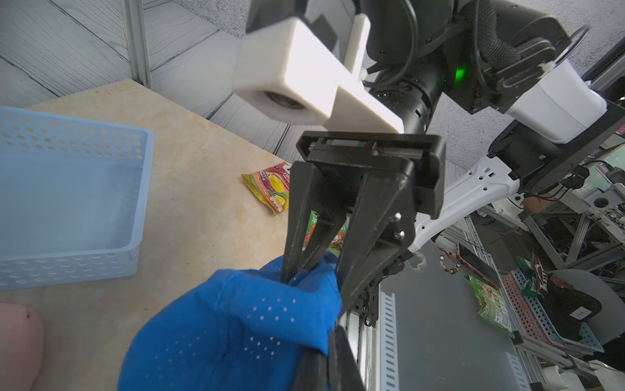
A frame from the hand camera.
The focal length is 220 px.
Input: What depth would a depth sensor at the camera report for pixel (144,88)?
Output: 23.2 in.
Input: Check whether the distance from the camera to pixel (326,354) exceeds 6.5 in. Yes or no?
Output: No.
Input: I'd like the distance from the camera to pixel (201,257).
Output: 15.1 in.
Input: Please tell me the depth of pixel (497,158) as seen from the camera.
Output: 13.6 in.
Input: Please determine how far apart pixel (319,44) and pixel (144,88) are.
Output: 29.3 in.
Input: For my depth test, please say which of pixel (203,146) and pixel (319,44) is the farther object.
Output: Pixel (203,146).
Input: Tell me the distance from the viewpoint to pixel (194,15).
Output: 21.1 in.
